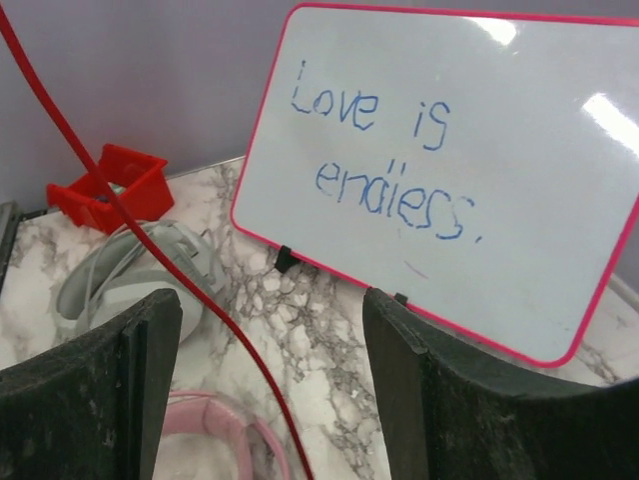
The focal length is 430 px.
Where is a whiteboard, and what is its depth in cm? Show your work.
Pixel: (463, 134)
Opposite edges: (280, 43), (638, 207)
Size in pixels = √((638 − 280)² + (207 − 43)²) = 394 px
Real size ≈ 42.2 cm
Depth = focal length × real size / size in pixels = 430 × 42.2 / 394 = 46.1 cm
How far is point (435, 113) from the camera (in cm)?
44.1
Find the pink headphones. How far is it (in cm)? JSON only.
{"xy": [204, 414], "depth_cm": 39.2}
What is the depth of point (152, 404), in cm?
11.7
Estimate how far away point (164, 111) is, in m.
0.714
